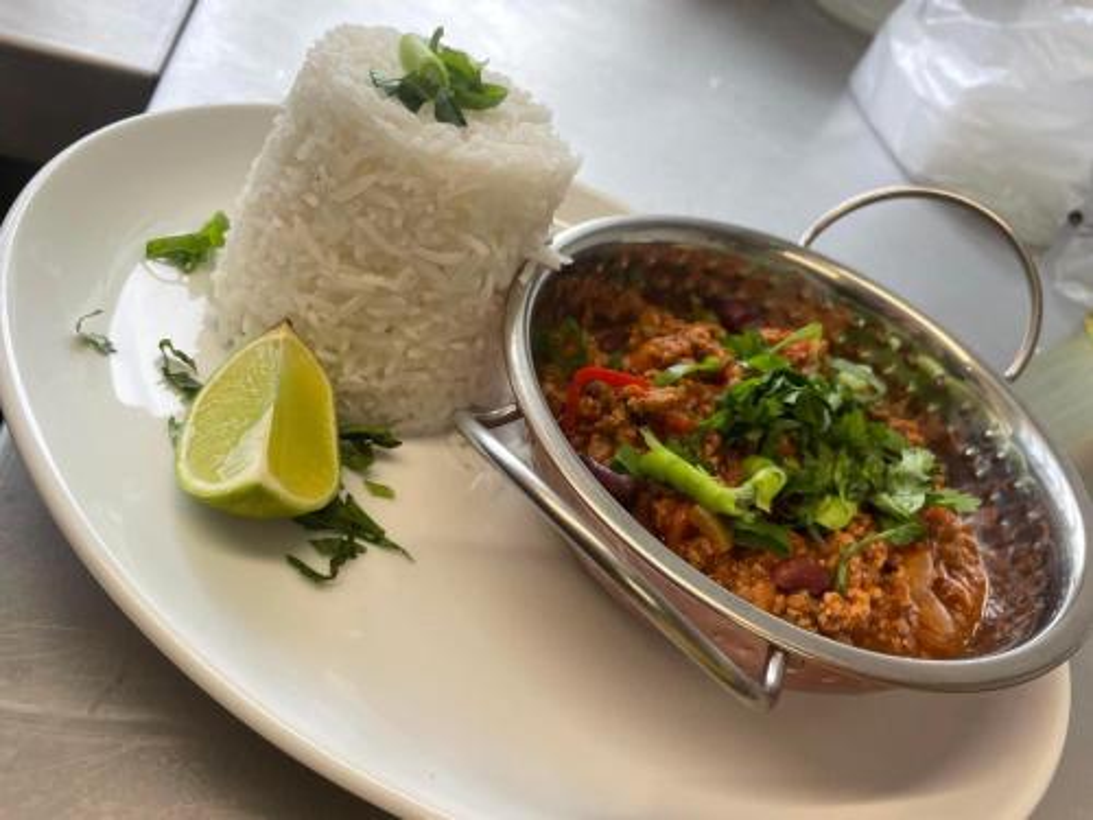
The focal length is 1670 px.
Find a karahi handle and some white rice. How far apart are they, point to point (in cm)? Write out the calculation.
Karahi handle: at (976, 211), depth ≈ 48.0 cm
White rice: at (388, 232), depth ≈ 41.3 cm
Gap across the image ≈ 16.3 cm
Depth gap = 48.0 − 41.3 = 6.7 cm
Distance = √(gap across the image² + depth gap²) = √(16.3² + 6.7²) = 17.6 cm
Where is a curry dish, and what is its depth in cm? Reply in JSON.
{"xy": [764, 455], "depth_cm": 43.6}
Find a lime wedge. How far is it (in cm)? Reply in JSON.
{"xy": [263, 431], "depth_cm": 37.2}
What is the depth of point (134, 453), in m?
0.38
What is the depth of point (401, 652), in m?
0.37
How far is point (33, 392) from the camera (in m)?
0.37
